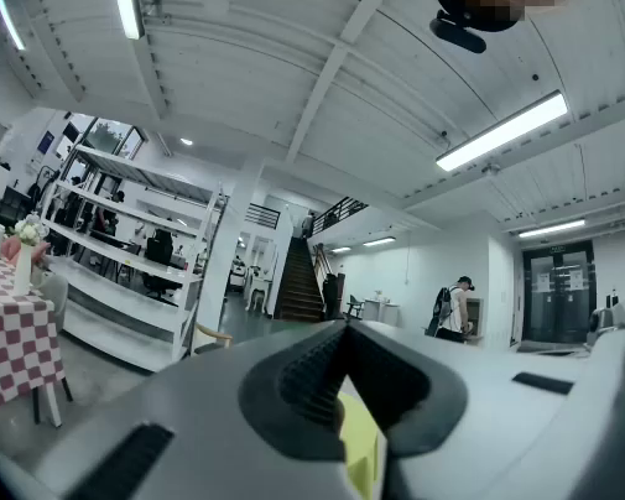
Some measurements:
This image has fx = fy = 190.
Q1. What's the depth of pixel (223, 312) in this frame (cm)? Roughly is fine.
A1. 331 cm

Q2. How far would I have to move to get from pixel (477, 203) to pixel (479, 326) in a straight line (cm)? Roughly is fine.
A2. 200 cm

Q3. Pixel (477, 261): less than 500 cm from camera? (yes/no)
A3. Yes

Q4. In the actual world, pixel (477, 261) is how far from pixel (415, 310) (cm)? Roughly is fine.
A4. 156 cm

